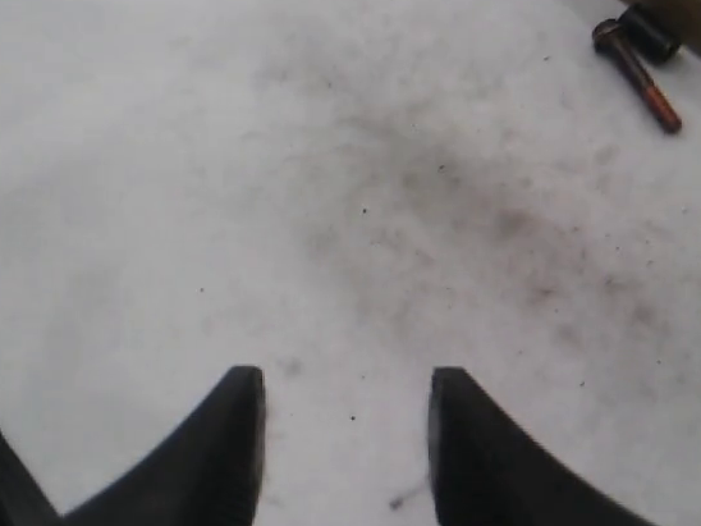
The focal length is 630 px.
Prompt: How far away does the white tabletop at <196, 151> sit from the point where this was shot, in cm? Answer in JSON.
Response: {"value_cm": 36.5}

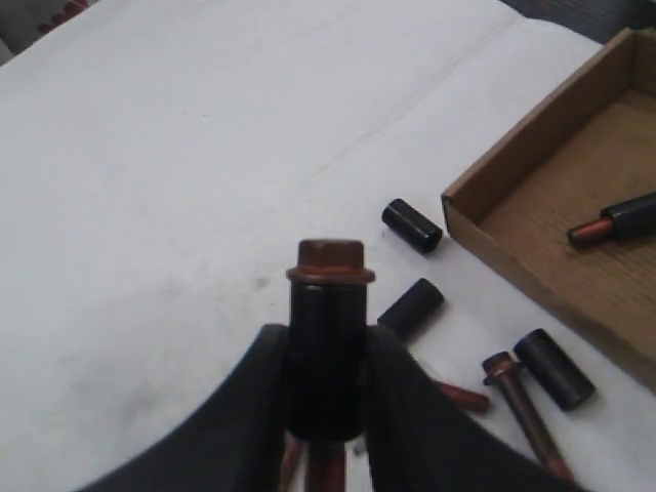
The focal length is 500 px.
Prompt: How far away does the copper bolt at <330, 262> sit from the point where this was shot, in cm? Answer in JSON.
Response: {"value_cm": 11.3}

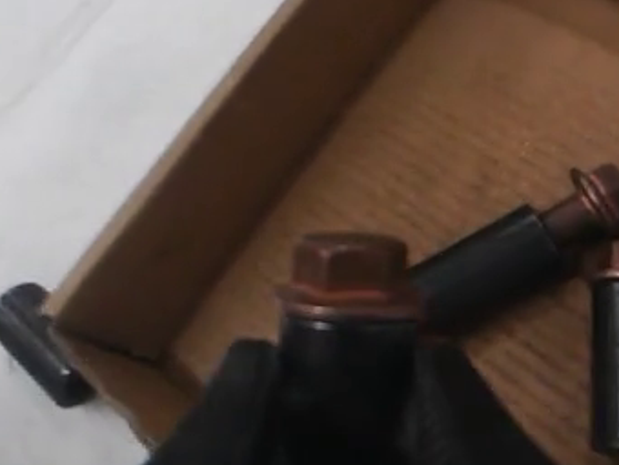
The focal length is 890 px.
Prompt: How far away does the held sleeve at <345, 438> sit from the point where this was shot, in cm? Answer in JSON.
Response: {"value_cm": 11.0}

